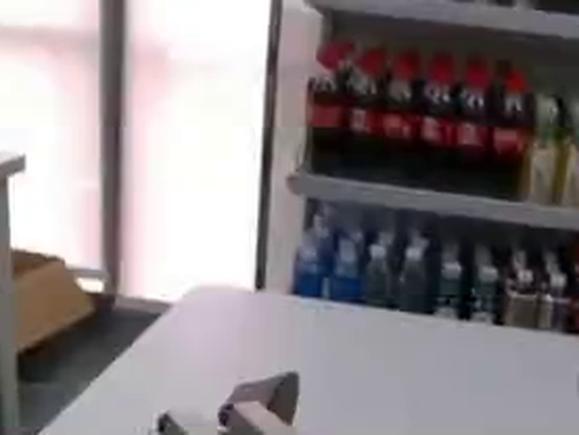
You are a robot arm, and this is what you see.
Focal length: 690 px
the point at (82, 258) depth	2.31 meters
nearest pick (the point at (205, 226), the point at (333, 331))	the point at (333, 331)
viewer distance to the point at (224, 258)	2.18 meters
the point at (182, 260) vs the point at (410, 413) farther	the point at (182, 260)
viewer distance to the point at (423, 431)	0.44 meters
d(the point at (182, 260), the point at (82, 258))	0.33 meters
